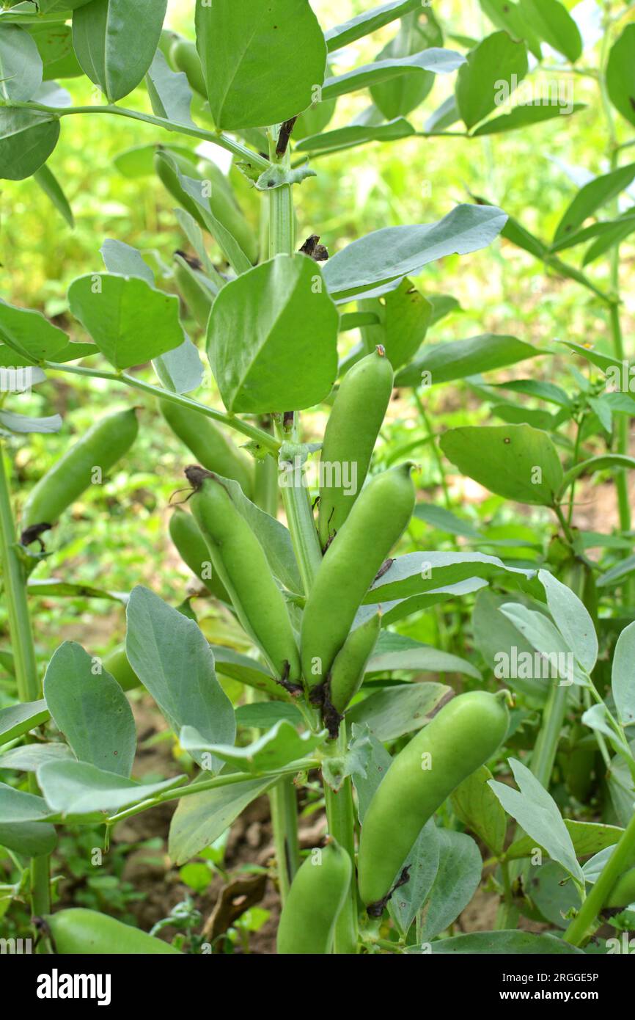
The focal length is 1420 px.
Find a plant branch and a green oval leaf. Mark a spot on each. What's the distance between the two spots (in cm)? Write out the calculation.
Plant branch: at (156, 122), depth ~ 56.6 cm
Green oval leaf: at (412, 248), depth ~ 58.9 cm
Gap across the image ~ 11.3 cm
Depth gap = 58.9 - 56.6 = 2.3 cm
Distance = sqrt(gap across the image**2 + depth gap**2) = sqrt(11.3**2 + 2.3**2) = 11.5 cm
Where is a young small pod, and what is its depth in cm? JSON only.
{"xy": [354, 568], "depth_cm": 52.2}
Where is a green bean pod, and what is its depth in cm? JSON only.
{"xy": [423, 787], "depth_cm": 51.8}
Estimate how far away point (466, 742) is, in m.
0.508
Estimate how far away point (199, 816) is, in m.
0.564
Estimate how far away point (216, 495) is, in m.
0.528
